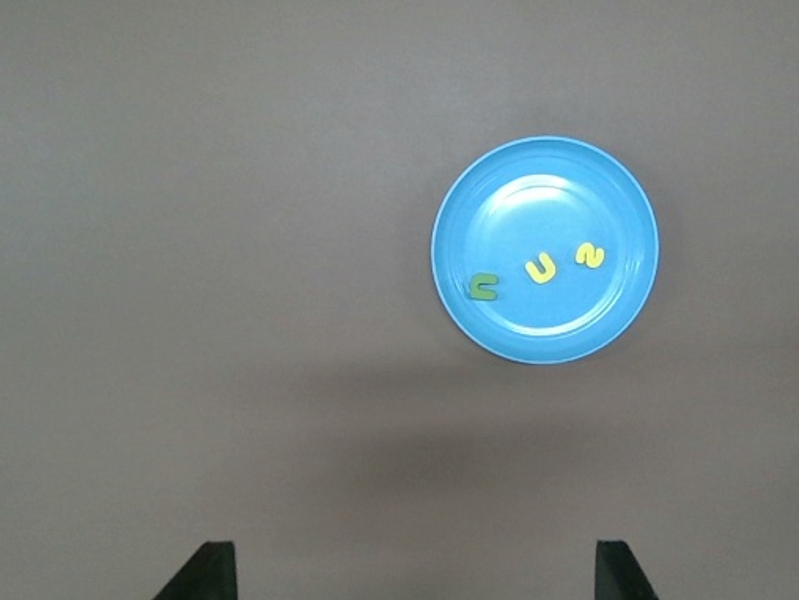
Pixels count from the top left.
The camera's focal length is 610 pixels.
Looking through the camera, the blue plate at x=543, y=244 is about 546 millimeters away.
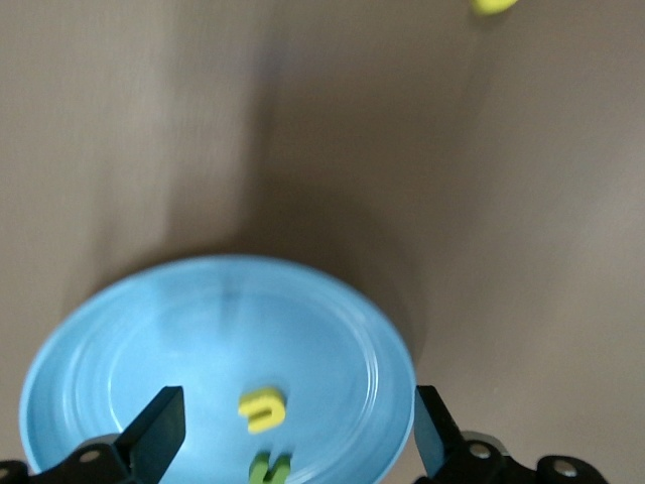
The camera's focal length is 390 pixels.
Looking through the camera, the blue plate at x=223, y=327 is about 200 millimeters away.
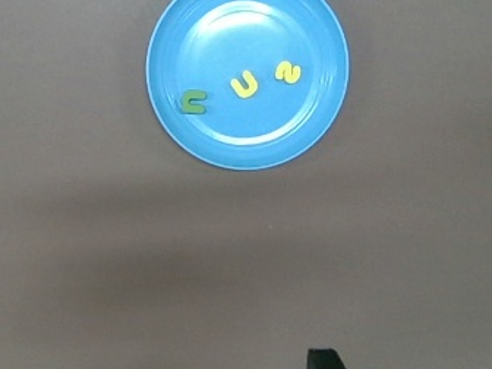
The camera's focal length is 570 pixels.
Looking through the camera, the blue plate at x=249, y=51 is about 567 millimeters away.
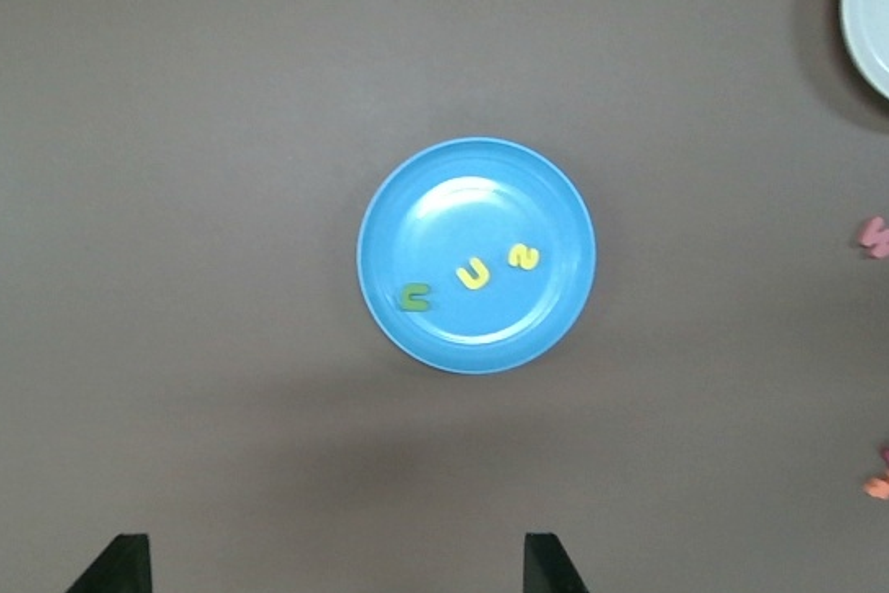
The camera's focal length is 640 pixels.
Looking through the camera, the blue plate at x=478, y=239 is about 543 millimeters away.
